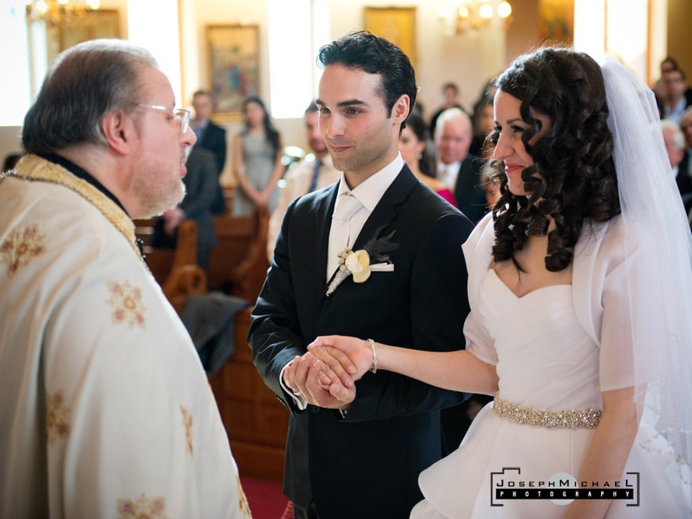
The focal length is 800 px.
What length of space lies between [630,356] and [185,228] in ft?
14.7

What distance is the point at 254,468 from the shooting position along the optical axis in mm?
5254

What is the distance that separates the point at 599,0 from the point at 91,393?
13.0 metres

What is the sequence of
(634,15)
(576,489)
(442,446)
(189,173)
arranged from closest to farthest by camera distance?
(576,489) < (442,446) < (189,173) < (634,15)

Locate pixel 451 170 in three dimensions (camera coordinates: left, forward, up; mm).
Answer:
(-934, 7062, 783)

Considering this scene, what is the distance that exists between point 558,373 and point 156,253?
4.68m

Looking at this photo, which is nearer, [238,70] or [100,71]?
[100,71]

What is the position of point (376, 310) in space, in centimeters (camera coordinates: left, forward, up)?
(-9, 240, -15)

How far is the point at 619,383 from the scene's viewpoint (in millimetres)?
1930

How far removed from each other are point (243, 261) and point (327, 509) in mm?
4747

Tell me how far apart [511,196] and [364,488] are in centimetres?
97

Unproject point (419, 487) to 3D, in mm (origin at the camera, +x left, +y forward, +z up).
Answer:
(-211, 2279, -650)

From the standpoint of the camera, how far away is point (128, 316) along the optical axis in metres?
1.64

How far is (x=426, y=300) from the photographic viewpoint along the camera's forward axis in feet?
7.65

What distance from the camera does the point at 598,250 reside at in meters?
1.98

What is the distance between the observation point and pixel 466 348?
91.4 inches

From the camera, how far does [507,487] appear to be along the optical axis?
2.04 m

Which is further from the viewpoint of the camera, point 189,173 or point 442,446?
point 189,173

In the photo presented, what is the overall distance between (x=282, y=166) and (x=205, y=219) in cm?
332

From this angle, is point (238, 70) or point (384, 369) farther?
point (238, 70)

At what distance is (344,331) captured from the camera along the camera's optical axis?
243 centimetres

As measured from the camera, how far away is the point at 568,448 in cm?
203

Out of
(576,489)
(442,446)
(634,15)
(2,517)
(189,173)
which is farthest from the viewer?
(634,15)
